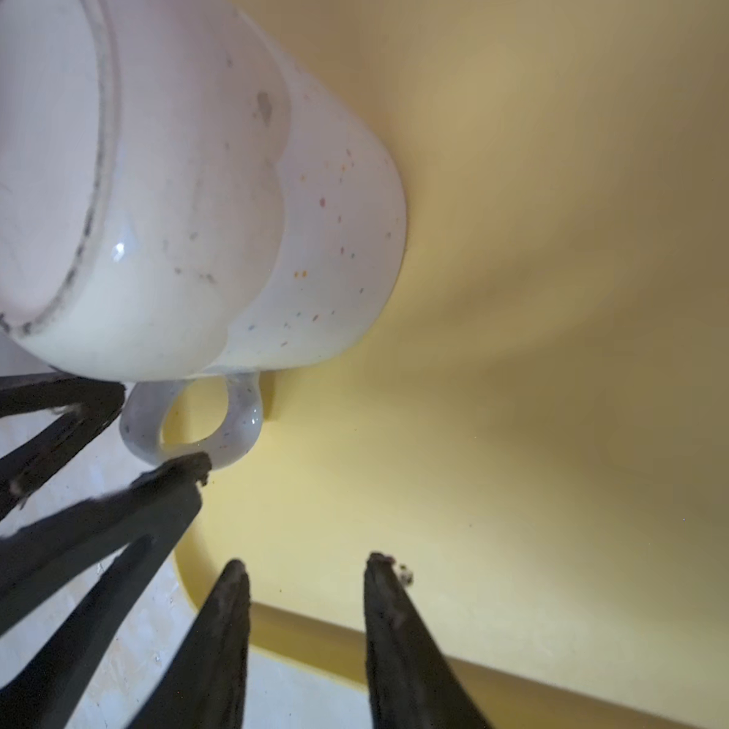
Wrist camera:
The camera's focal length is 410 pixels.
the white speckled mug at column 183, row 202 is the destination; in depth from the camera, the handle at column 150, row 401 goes closer
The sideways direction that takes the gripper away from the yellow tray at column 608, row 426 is left.
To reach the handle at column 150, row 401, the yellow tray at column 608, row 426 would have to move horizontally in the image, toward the left.
